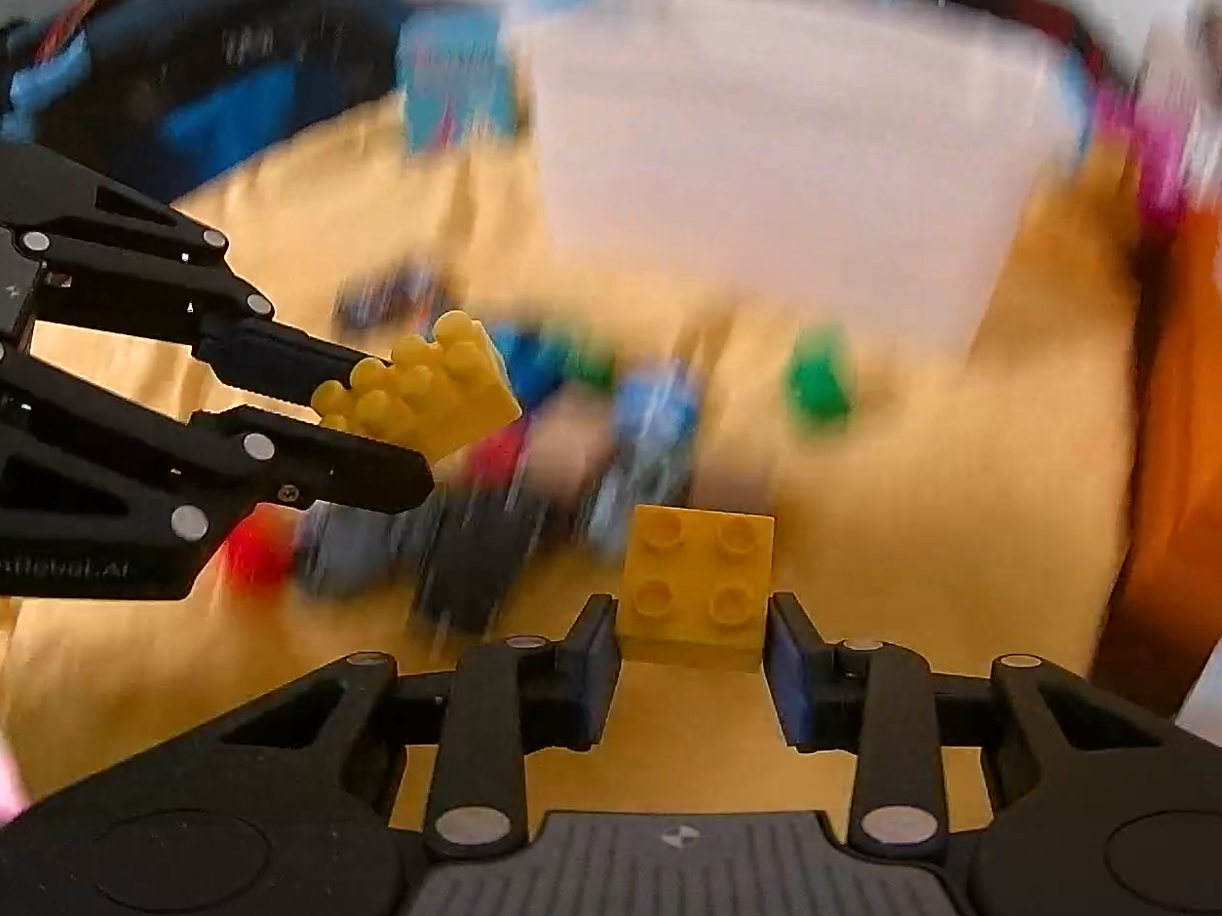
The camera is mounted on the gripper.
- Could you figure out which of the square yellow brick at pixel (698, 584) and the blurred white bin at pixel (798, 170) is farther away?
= blurred white bin
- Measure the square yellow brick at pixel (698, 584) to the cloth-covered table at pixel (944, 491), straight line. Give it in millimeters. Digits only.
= 177
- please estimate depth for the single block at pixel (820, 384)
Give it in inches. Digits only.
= 11.0
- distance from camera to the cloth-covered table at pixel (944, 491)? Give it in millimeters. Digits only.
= 273
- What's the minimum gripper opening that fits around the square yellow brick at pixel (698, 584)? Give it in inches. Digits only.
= 1.0
